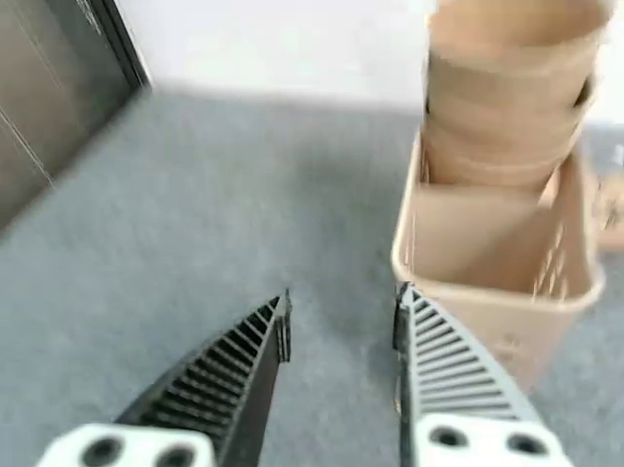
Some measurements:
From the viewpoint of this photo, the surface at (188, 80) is 62.2 cm away.
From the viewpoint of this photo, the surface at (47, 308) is 38.5 cm away.
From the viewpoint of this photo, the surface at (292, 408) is 30.1 cm away.
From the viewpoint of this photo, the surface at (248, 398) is 9.5 cm away.
